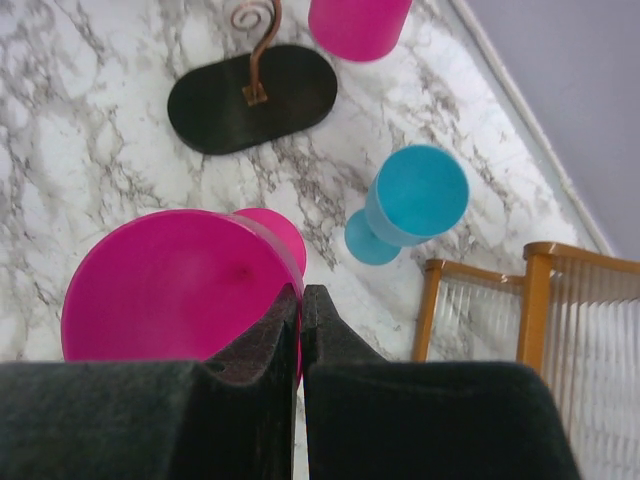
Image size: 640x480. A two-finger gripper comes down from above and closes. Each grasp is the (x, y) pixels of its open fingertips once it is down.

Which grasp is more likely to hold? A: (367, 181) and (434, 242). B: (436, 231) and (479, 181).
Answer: A

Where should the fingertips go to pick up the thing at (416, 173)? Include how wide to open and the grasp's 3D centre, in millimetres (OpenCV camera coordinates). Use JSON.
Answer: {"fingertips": [[368, 179], [432, 244]], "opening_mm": 90, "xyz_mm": [78, -30, 390]}

